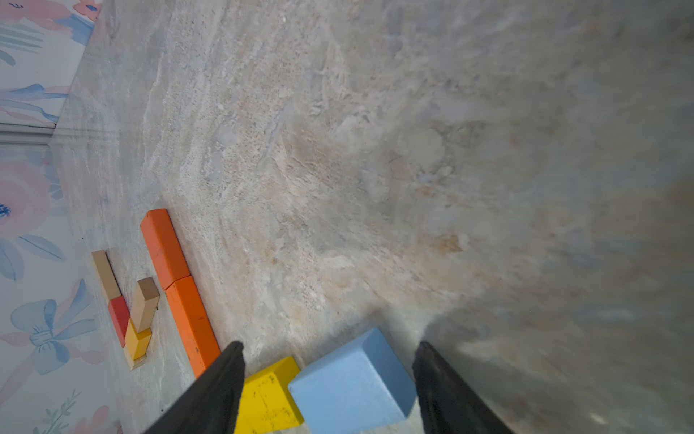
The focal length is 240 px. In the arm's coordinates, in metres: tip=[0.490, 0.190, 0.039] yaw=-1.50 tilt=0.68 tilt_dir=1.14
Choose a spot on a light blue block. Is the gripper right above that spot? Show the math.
Light blue block: at (352, 383)
Spot straight below the gripper: (349, 339)
Error right in the image ~ 0.005 m
Error up in the image ~ -0.014 m
Image right, in the arm's axes = (cos(yaw), sin(yaw)) = (cos(-1.50), sin(-1.50)) = (0.071, -0.997)
Image up, in the arm's axes = (-sin(yaw), cos(yaw)) = (0.997, 0.071)
Move = error right * image right + error up * image up = 0.005 * (0.071, -0.997) + (-0.014) * (0.997, 0.071) = (-0.014, -0.006) m
Goal = tip + move = (0.490, 0.190) + (-0.014, -0.006) = (0.476, 0.184) m
Length of the move = sqrt((-0.014)**2 + (-0.006)**2) = 0.015 m
Lined up (within 0.02 m)? 0.015 < 0.02, so yes
